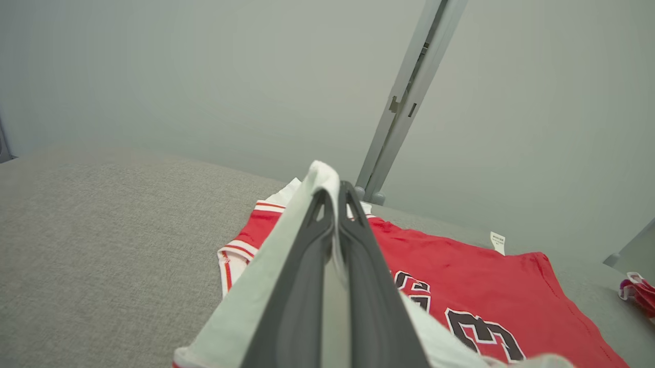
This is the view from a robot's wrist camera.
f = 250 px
(1) i need the depth for the spot at pixel (546, 300)
Solution: About 30.0 cm.
(2) As seen in the photo, which lies farther from the camera: the spot at pixel (521, 49) or the spot at pixel (251, 223)?
Solution: The spot at pixel (521, 49).
(3) In this picture, how far from the camera is the spot at pixel (381, 158)?
Solution: About 67.0 cm.
(4) What's the spatial distance between the spot at pixel (198, 23) and the spot at pixel (67, 83)?
Solution: About 37.5 cm.
(5) I need to know which is nearer the camera, the spot at pixel (67, 83) or the spot at pixel (477, 297).
Solution: The spot at pixel (477, 297).
(6) Depth estimate for the spot at pixel (198, 23), please.
Solution: About 51.7 cm.
(7) Between the spot at pixel (381, 158) and the spot at pixel (251, 223), how far is it?
Solution: About 47.0 cm.
